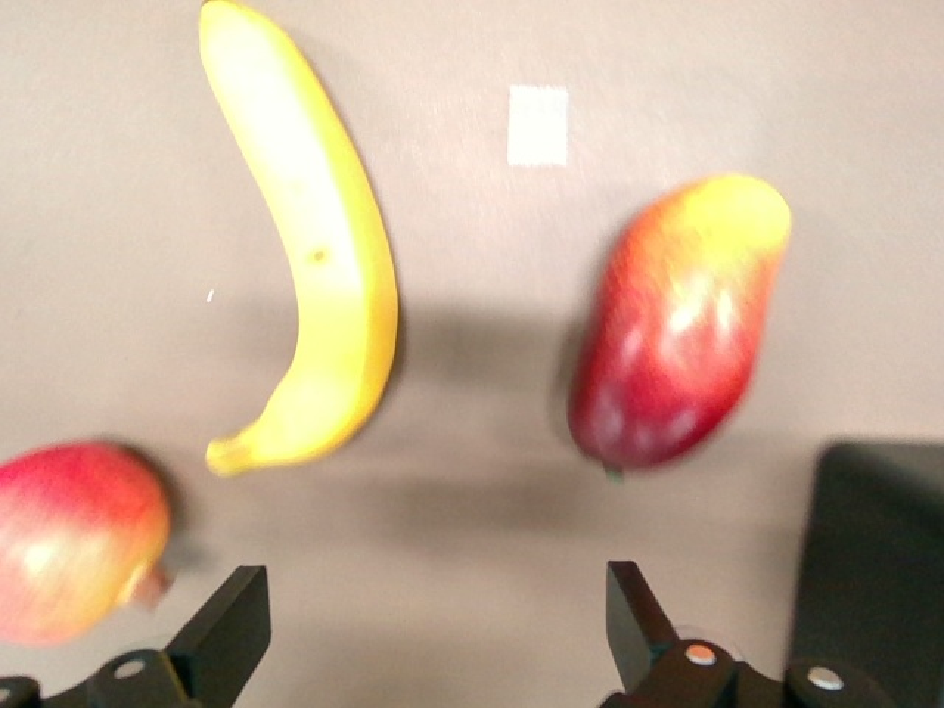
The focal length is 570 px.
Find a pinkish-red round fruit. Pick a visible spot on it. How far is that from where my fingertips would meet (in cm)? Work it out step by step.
Where the fingertips would meet: at (440, 576), depth ≈ 16.4 cm
Pinkish-red round fruit: at (75, 540), depth ≈ 22.1 cm
Ahead = object depth − fingertip depth = 22.1 − 16.4 = 5.7 cm
Right of the fingertips ≈ -14.6 cm
Down from the fingertips ≈ 0.8 cm
Straight-line distance = √(ahead² + right² + down²) = √(5.7² + (-14.6)² + 0.8²) = 15.7 cm
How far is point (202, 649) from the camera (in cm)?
11.4
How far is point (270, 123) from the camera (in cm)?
20.7
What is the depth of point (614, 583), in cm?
13.9
